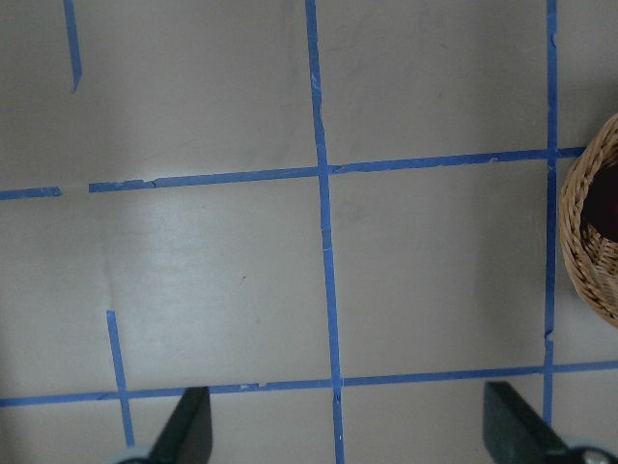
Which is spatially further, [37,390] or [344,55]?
[37,390]

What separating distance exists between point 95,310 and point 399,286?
341mm

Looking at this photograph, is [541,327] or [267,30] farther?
[541,327]

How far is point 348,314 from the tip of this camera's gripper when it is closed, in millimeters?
343

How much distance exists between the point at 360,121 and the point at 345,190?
2.89 inches

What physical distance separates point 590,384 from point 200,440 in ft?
1.736

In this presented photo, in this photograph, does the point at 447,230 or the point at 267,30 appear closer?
the point at 267,30

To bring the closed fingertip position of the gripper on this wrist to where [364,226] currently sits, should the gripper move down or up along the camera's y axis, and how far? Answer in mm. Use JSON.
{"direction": "up", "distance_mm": 65}

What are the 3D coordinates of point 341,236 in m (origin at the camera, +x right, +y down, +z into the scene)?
(0.034, 0.003, 0.485)

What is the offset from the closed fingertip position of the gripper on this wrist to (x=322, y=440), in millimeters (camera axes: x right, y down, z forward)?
(2, 186, 369)

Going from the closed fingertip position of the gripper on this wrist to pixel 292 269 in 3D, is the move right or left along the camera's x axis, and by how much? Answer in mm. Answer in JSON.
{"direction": "left", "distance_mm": 32}

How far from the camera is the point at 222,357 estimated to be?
1.679ft

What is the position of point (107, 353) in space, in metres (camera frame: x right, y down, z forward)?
(-0.231, 0.137, 0.511)

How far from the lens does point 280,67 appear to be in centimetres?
45.5

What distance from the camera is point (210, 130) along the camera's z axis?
1.534 ft

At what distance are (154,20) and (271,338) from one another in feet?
1.168

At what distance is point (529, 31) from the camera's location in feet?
1.460

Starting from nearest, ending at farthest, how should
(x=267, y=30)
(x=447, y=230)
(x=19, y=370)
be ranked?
1. (x=267, y=30)
2. (x=447, y=230)
3. (x=19, y=370)

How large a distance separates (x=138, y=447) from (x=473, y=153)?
0.508 m

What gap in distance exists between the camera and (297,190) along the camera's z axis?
477 millimetres

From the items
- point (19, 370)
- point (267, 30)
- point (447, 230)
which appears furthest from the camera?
point (19, 370)

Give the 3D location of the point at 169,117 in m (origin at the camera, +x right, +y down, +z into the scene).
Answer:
(-0.146, -0.121, 0.466)

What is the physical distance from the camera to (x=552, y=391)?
51.3 centimetres

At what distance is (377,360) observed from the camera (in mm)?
510

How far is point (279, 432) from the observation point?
1.732 feet

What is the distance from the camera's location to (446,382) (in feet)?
1.684

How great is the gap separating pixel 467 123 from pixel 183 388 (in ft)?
1.407
